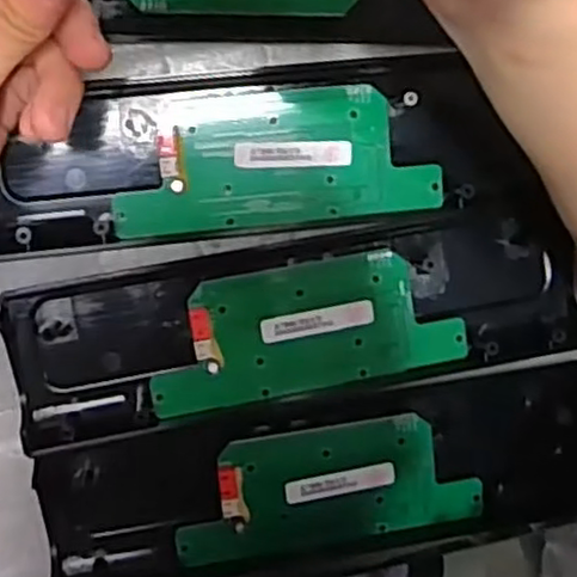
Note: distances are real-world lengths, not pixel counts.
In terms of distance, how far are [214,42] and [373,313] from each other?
0.440 ft

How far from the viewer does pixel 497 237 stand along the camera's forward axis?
0.366 m

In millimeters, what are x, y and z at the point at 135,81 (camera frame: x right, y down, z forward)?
(-64, -87, 334)

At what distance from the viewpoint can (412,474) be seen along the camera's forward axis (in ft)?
1.184

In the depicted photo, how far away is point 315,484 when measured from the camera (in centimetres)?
35.4

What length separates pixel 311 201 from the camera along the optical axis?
340 mm

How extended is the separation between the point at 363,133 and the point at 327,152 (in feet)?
0.057

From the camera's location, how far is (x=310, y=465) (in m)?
0.352

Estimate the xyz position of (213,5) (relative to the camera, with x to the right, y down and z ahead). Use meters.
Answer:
(-0.031, -0.116, 0.327)

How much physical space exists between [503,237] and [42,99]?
0.213 metres

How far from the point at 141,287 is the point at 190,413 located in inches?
2.28

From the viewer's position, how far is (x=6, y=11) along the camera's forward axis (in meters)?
0.234

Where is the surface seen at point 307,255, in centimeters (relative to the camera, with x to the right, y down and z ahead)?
(0.8, -1.4, 34.6)

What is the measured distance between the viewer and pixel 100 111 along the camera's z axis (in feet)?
1.084

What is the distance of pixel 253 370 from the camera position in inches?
13.57

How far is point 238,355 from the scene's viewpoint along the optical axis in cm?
34.2

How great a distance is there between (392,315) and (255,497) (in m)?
0.098

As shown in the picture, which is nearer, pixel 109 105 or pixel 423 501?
pixel 109 105

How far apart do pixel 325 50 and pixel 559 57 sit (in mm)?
162
